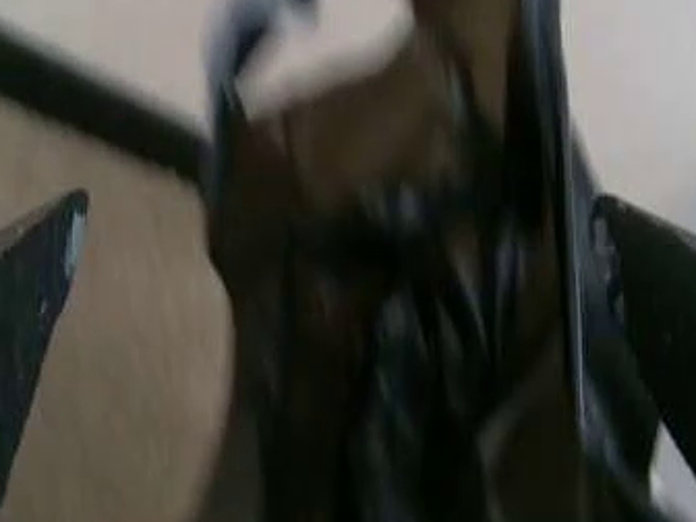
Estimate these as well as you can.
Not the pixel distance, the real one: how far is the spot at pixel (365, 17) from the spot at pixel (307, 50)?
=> 55 millimeters
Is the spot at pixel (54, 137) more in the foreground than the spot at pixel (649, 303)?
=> No
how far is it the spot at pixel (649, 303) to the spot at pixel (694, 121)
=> 798 millimeters
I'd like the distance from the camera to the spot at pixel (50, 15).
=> 500 millimeters
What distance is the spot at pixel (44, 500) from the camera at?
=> 414 millimeters
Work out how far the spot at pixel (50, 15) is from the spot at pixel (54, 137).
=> 86 millimeters
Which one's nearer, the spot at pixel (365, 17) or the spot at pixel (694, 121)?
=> The spot at pixel (365, 17)
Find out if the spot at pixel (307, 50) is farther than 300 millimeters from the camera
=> Yes
